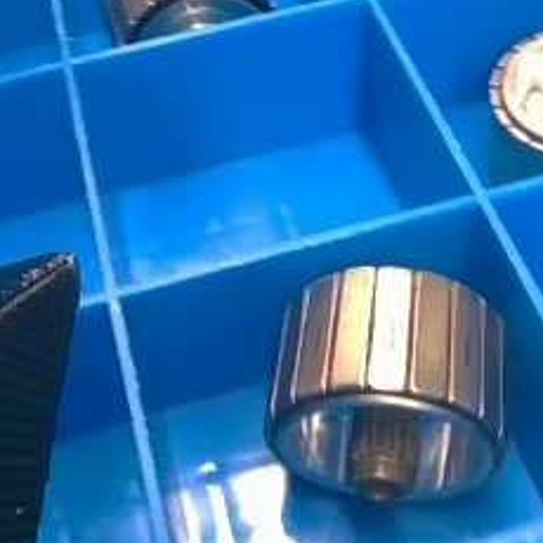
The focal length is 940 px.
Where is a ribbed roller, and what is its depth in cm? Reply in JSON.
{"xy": [386, 378], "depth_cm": 12.4}
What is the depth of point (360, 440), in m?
0.137
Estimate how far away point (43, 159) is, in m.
0.173
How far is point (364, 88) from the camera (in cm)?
18.5
